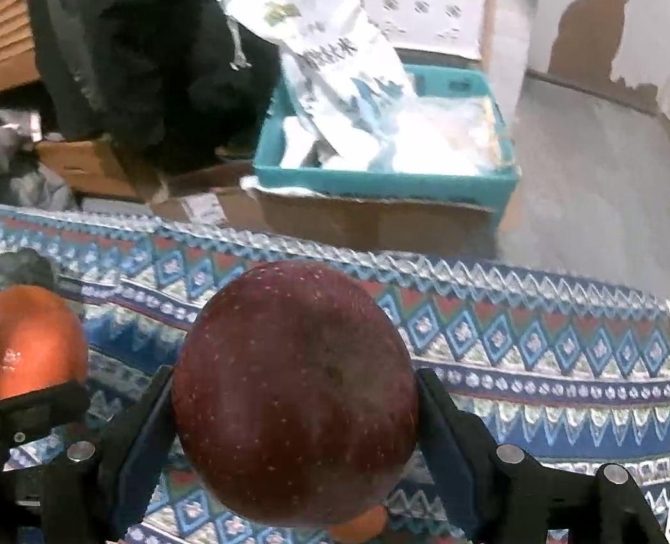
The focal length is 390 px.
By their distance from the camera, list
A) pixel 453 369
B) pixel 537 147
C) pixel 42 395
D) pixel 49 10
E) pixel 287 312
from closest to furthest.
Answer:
pixel 287 312 < pixel 42 395 < pixel 453 369 < pixel 49 10 < pixel 537 147

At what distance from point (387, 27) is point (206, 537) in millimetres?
755

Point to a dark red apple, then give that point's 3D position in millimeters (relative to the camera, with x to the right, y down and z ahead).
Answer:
(292,396), at (-9, 27, 83)

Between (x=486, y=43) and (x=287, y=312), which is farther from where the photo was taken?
(x=486, y=43)

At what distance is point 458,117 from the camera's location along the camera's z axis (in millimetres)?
469

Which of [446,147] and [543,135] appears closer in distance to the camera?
[446,147]

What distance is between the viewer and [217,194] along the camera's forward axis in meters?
0.750

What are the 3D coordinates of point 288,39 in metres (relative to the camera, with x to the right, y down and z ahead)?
(-0.054, -0.301, 0.445)

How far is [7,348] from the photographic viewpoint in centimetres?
11.3

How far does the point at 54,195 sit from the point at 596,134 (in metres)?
1.740

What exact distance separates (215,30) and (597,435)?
71.7cm

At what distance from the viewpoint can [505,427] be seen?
297 mm

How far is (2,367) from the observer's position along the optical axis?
0.360ft

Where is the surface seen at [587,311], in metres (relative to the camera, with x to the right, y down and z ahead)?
(0.247, 0.038, 0.326)

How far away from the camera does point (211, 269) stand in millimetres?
375

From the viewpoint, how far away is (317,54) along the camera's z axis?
0.472 m

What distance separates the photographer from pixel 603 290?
1.087ft

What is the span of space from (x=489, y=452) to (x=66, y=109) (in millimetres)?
832
